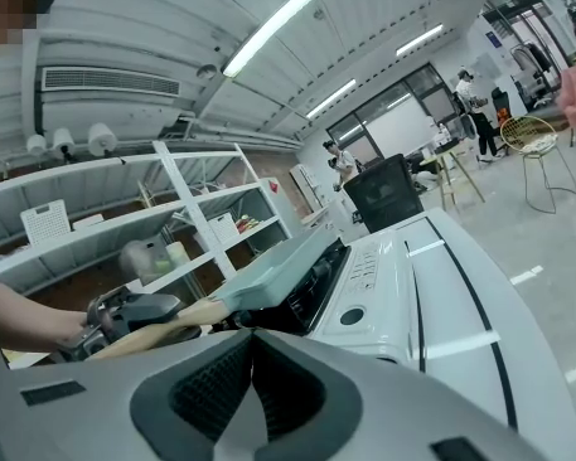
The extra depth of the spot at pixel (x=324, y=258) over the spot at pixel (x=240, y=305) is 110 mm.
The distance between the camera and the spot at pixel (x=85, y=144) comes out to 1053 mm.
Between the spot at pixel (x=324, y=258) and the spot at pixel (x=129, y=150), the distance is 2284 mm.
Between the spot at pixel (x=349, y=299) and the spot at pixel (x=98, y=267), the nearer to the camera turns out to be the spot at pixel (x=349, y=299).
